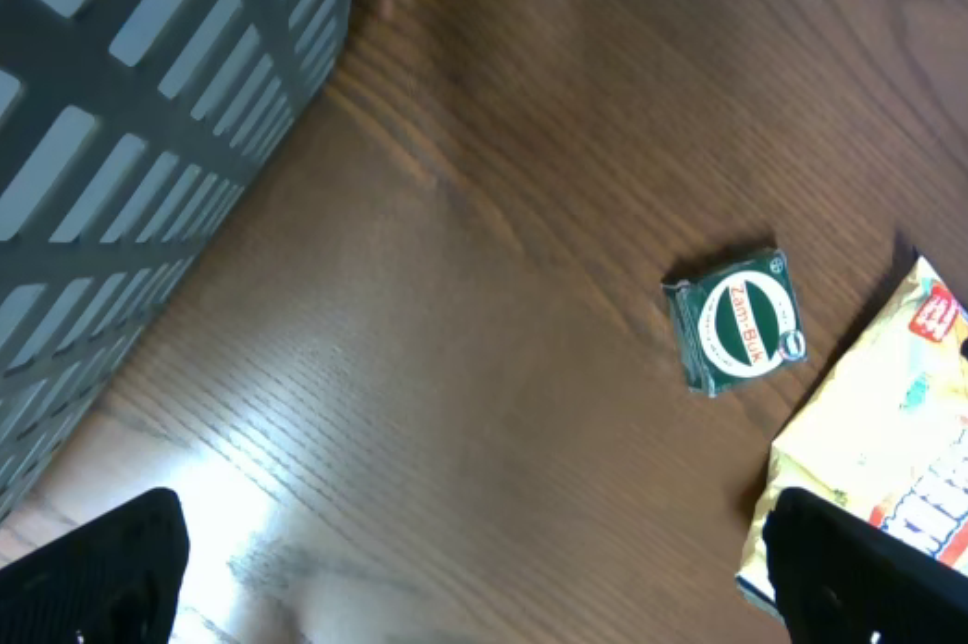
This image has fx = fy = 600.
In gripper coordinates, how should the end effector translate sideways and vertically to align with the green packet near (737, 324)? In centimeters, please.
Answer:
It's 14.0cm to the right and 7.3cm down.
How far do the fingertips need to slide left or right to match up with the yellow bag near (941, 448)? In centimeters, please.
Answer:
That's 24.9cm to the right.
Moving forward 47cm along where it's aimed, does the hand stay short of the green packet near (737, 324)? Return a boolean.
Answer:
False
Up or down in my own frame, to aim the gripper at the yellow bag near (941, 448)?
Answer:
Go down.
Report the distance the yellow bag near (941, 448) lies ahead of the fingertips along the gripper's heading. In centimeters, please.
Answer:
Roughly 18.0cm.
